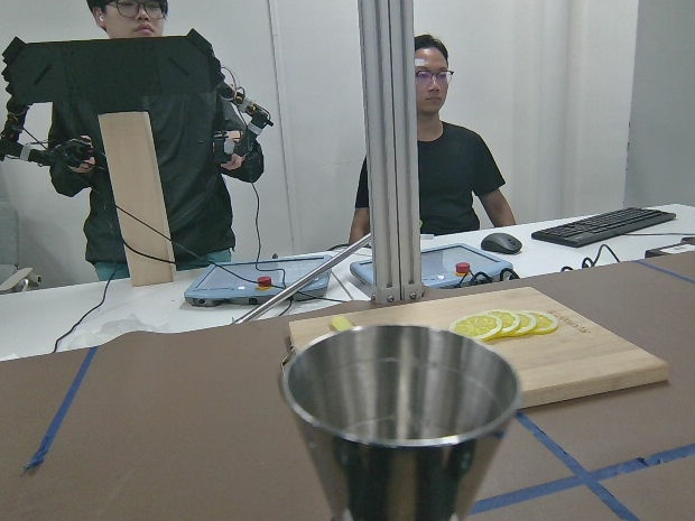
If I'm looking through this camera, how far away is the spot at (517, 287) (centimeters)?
74.8cm.
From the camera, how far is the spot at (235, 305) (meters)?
1.057m.
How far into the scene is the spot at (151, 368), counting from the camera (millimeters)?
584mm.
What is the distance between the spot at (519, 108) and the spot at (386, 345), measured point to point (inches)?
114.6in.
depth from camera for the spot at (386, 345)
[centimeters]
15.7cm.
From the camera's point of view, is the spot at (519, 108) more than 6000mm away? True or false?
False.
